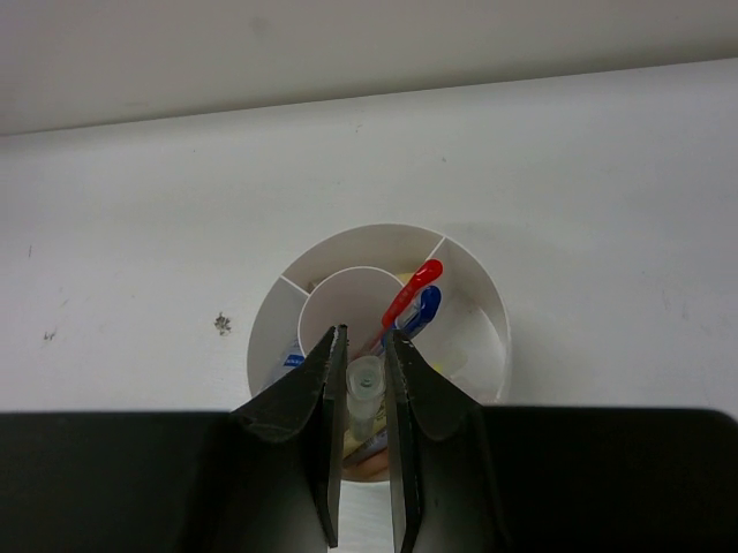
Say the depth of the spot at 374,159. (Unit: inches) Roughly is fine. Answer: 17
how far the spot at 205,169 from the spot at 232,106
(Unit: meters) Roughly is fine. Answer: 0.09
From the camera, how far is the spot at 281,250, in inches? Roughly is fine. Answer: 16
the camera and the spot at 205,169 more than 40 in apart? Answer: no
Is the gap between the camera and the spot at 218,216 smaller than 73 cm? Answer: yes
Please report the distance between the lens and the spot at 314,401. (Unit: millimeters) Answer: 85
